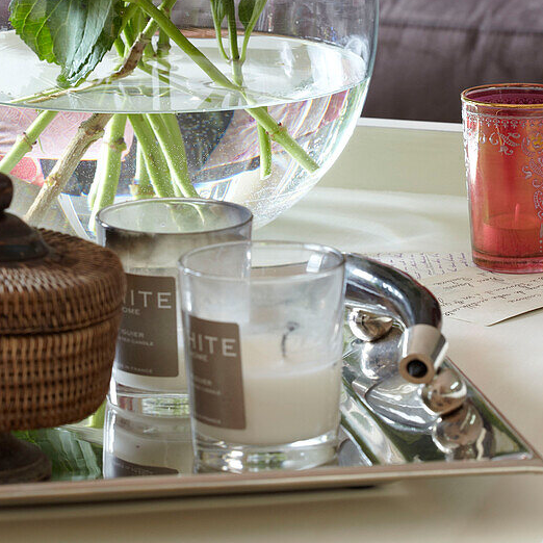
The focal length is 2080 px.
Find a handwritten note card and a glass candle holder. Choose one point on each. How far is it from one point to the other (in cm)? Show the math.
Handwritten note card: at (497, 288), depth ≈ 104.7 cm
Glass candle holder: at (264, 354), depth ≈ 79.8 cm
Offset in the image plane ≈ 11.4 cm
Depth offset = 104.7 − 79.8 = 24.9 cm
Straight-line distance = √(offset in the image plane² + depth offset²) = √(11.4² + 24.9²) = 27.4 cm
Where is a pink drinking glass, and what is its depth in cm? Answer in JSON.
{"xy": [517, 175], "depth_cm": 106.6}
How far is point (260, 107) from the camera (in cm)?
101.7
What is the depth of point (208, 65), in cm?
100.6
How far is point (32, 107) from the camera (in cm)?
100.9
